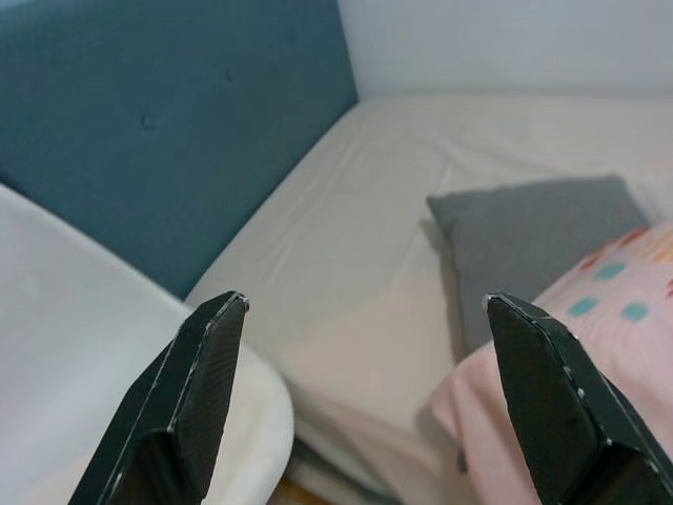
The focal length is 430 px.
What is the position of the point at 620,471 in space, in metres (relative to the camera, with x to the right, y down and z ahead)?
(0.043, 0.033, 0.066)

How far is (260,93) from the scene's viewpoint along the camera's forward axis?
901 millimetres

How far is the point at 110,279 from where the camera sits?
0.664 m

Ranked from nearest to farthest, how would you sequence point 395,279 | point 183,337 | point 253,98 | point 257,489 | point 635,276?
point 183,337, point 635,276, point 257,489, point 395,279, point 253,98

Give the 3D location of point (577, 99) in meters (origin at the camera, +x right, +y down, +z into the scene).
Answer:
(0.514, -0.334, 0.928)

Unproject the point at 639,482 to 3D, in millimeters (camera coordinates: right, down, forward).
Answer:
(44, 33, 63)

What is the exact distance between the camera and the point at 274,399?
593mm

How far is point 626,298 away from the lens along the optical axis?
13.23 inches

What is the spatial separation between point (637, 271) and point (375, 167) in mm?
651

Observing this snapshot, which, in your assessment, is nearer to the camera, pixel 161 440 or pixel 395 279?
pixel 161 440

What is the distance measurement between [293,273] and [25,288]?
40.2cm

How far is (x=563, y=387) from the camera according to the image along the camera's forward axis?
0.076m

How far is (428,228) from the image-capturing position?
77.5 cm

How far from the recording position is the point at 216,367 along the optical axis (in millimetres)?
88

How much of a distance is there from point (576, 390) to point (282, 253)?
0.779 metres

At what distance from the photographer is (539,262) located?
53.8cm

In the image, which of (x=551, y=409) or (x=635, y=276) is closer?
(x=551, y=409)

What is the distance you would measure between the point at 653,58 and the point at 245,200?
879 millimetres

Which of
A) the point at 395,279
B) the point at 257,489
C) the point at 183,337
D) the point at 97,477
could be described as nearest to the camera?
the point at 97,477

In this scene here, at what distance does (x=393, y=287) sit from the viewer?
2.302ft

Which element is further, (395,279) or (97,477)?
(395,279)

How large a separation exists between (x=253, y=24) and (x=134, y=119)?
1.091 feet

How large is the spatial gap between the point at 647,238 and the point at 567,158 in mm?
468
